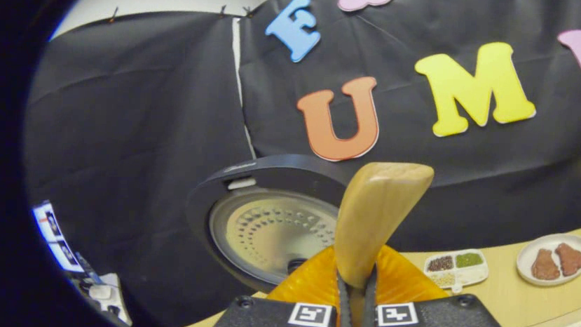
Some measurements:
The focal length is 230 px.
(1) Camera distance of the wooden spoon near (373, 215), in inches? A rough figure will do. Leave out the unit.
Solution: 3
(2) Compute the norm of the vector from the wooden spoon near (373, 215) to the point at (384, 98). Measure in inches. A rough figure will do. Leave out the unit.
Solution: 27
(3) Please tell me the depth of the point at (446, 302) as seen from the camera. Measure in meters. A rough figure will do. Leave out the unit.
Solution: 0.05
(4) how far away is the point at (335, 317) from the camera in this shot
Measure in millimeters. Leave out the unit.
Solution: 63
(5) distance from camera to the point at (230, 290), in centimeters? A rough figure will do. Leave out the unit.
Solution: 89
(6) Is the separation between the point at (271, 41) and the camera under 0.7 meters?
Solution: no
